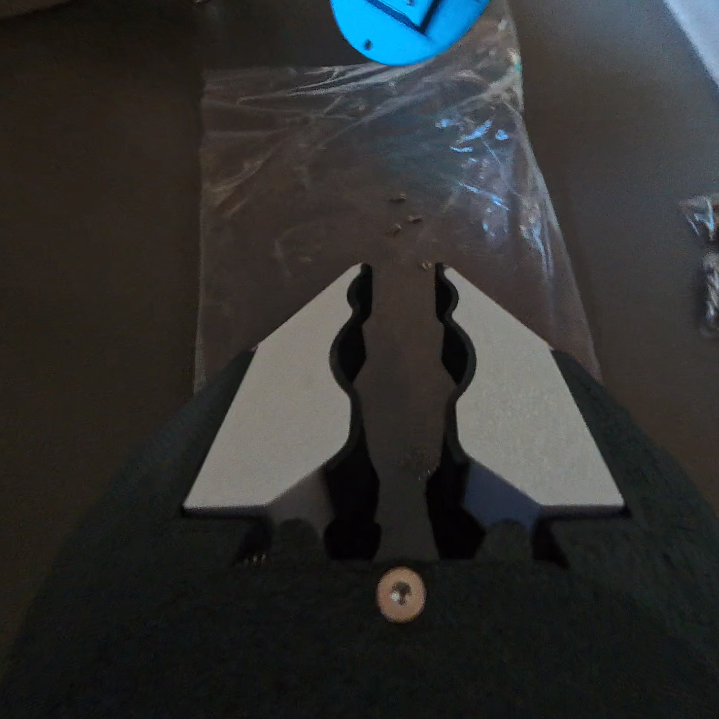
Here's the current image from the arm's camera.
Comparing the point at (351, 32) with the point at (575, 36), the nearer to the camera is the point at (351, 32).
The z-distance from the camera to the point at (649, 60) is 19 centimetres.
Between the point at (326, 370) and the point at (543, 321), the greater distance from the camera belongs to the point at (543, 321).
The image puts the point at (549, 477) at a depth of 7 centimetres.
Relative to the camera, the point at (447, 6) sits at a depth of 14 centimetres.
The vector from the point at (575, 36) to the point at (326, 370) has a length of 25 centimetres.
The direct distance between the point at (649, 60) and the point at (351, 32) works out to 17 centimetres.
